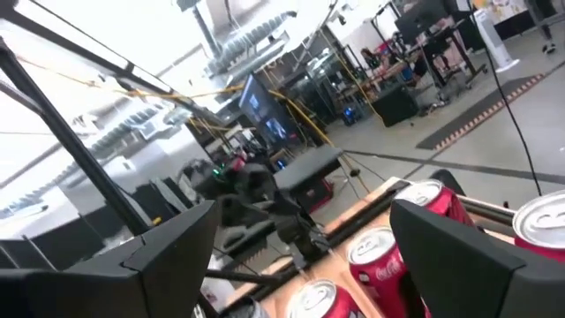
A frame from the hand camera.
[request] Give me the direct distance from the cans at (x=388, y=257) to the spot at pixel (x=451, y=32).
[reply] 5.35 m
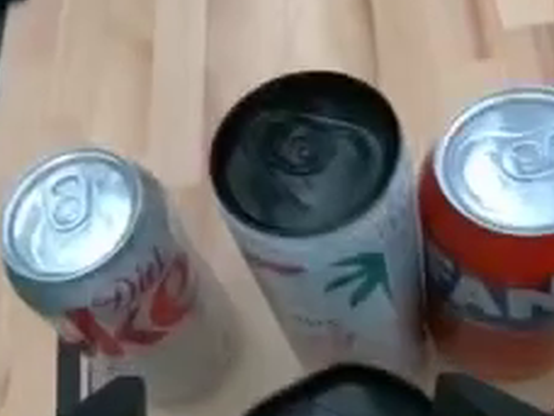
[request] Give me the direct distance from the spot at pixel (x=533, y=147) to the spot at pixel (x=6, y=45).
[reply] 0.58 m
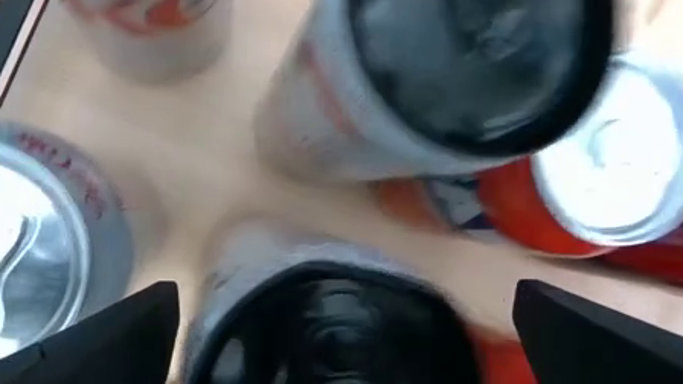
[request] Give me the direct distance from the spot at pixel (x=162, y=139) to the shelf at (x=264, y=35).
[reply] 0.07 m
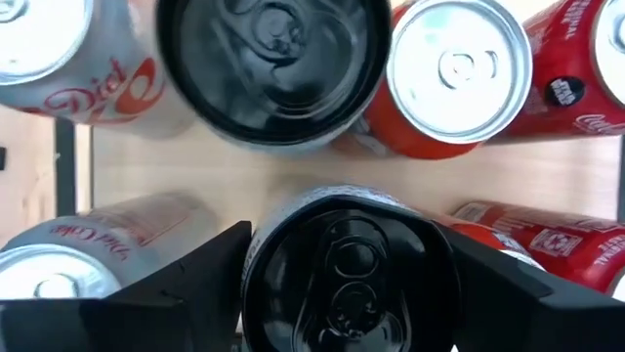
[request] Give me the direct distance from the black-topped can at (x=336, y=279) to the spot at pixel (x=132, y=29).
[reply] 0.11 m
